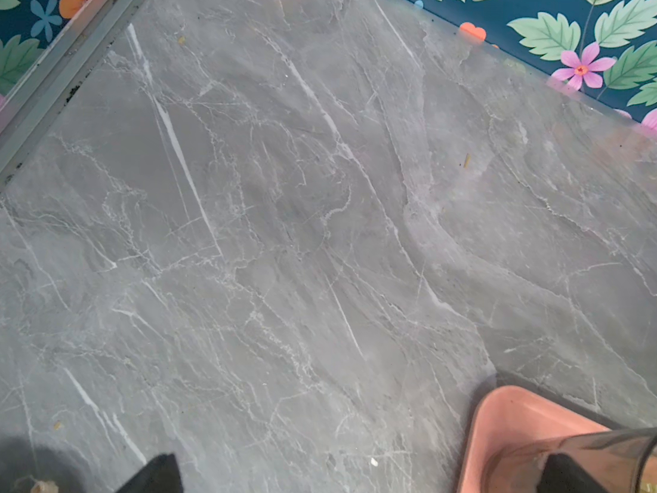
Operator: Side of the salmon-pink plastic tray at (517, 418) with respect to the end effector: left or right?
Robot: right
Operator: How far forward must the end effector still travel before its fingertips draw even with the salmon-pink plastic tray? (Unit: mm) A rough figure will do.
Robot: 160 mm
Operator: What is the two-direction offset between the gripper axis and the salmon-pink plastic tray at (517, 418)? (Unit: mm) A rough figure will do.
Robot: 115 mm right, then 164 mm down
